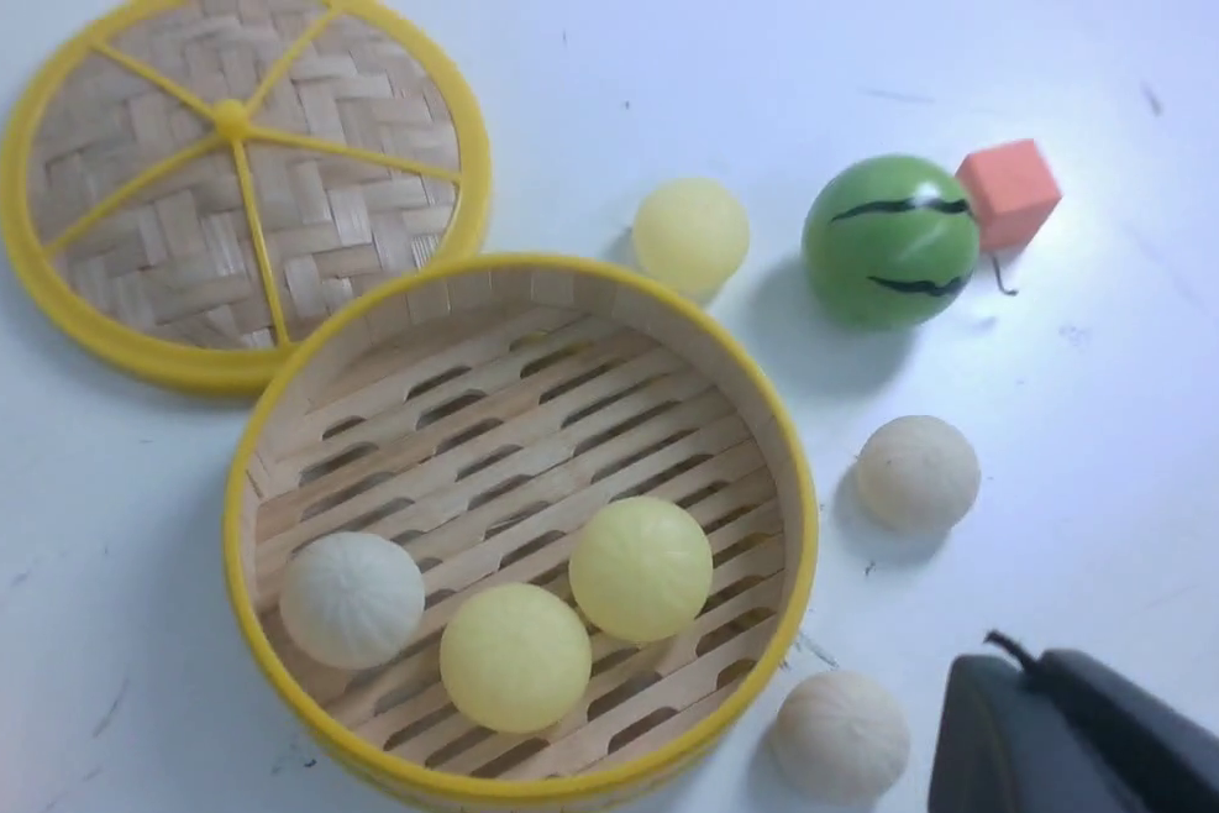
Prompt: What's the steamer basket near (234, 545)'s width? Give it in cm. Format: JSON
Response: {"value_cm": 21.8}

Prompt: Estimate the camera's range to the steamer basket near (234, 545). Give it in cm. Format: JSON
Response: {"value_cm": 39.9}

